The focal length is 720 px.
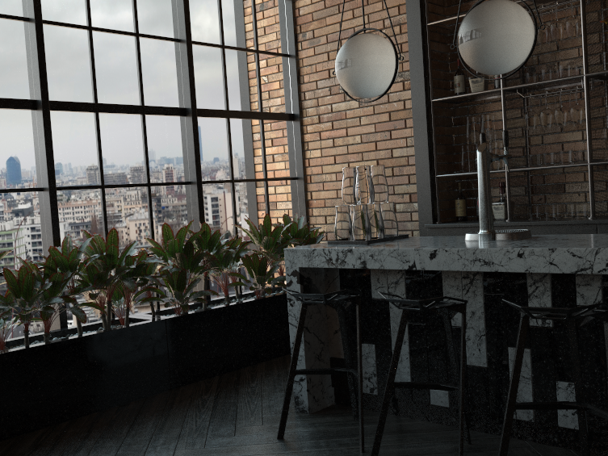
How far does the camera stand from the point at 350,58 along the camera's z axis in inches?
147

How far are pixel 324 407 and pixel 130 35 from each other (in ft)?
9.58

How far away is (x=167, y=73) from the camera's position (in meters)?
5.27

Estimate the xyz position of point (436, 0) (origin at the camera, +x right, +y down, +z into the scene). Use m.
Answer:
(1.02, -1.76, 5.63)

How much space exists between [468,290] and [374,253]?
1.55 ft

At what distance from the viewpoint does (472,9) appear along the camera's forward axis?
3352mm

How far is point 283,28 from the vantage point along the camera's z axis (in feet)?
20.5

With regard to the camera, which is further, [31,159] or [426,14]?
[426,14]

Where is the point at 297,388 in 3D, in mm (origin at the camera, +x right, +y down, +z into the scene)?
(-36, 876, 3901)

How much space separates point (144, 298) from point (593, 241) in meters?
2.76

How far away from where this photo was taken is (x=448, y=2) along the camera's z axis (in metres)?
5.73

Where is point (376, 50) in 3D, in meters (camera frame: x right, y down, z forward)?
(0.37, -0.91, 3.70)

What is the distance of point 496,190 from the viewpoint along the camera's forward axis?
18.3 feet

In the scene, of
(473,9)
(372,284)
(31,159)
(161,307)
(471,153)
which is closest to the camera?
(473,9)

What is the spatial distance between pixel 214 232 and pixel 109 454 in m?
2.10

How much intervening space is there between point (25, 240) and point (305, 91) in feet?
9.34

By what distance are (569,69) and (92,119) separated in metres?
3.21

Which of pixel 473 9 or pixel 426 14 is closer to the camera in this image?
pixel 473 9

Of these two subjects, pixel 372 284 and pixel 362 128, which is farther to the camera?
pixel 362 128

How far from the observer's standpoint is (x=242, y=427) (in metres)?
3.70

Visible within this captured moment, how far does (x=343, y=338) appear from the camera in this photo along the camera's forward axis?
143 inches

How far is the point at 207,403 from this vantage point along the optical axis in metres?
4.18

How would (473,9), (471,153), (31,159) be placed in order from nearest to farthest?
(473,9) < (31,159) < (471,153)
